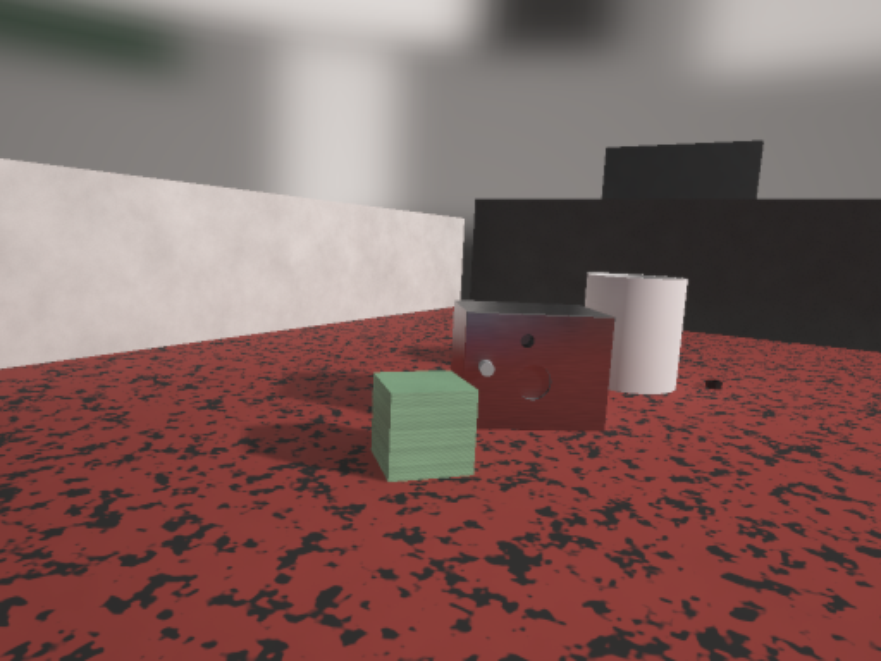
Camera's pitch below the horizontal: 9°
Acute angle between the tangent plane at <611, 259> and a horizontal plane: 90°
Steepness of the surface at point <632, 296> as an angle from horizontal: 90°
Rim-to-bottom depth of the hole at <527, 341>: 1.3 centimetres
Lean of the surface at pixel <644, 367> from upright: 0°
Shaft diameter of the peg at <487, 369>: 0.9 centimetres
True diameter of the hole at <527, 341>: 0.9 centimetres
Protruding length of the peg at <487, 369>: 0.9 centimetres
